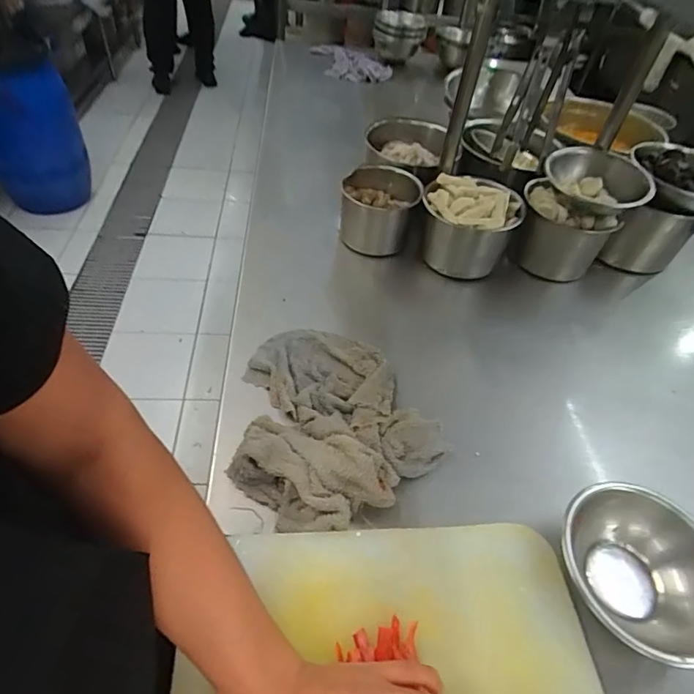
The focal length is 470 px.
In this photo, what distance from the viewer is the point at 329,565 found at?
0.44 metres

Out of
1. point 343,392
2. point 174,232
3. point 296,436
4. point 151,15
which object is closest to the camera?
point 296,436

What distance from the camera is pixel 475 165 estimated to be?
0.82 metres

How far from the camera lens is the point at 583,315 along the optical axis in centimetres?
75.8

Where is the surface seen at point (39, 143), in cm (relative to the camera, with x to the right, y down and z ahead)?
(-115.5, -76.5, 177.9)

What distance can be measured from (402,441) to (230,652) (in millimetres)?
275

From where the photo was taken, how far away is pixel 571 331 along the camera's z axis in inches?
28.48

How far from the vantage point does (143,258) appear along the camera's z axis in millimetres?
1883

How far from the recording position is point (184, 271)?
187.8cm

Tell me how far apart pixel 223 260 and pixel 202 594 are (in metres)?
1.76

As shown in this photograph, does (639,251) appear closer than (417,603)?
No

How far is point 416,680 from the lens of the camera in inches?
13.63

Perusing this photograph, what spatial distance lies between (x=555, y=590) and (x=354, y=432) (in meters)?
0.24

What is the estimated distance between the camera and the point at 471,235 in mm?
717

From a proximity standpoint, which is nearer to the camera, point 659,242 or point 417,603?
point 417,603

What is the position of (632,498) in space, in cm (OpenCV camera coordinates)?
(28.7, 15.2, 47.6)

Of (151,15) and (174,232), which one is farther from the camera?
(151,15)

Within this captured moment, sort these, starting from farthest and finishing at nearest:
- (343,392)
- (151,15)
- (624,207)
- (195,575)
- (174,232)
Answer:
(151,15)
(174,232)
(624,207)
(343,392)
(195,575)

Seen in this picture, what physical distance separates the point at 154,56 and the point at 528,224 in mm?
2462

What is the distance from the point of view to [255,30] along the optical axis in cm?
236.7

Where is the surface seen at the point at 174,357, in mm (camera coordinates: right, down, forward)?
(-609, 38, 1676)

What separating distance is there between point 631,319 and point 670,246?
0.19 meters

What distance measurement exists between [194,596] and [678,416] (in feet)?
2.06
